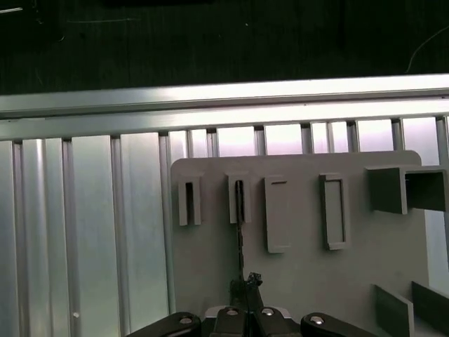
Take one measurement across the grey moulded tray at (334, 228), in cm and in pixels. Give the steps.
Real size ≈ 20.7 cm
Opposite edges: (172, 247), (425, 243)
Size in the image = √((425 - 172)² + (247 - 243)²) = 253 px
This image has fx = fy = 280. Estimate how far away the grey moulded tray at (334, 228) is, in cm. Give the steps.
Distance from the camera = focal length · real size / size in the image = 280 · 20.7 / 253 = 22.9 cm
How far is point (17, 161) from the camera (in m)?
0.22
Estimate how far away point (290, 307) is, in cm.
22.1
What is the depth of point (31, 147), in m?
0.22
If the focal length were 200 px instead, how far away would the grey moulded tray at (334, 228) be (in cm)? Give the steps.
Distance from the camera = focal length · real size / size in the image = 200 · 20.7 / 253 = 16.4 cm
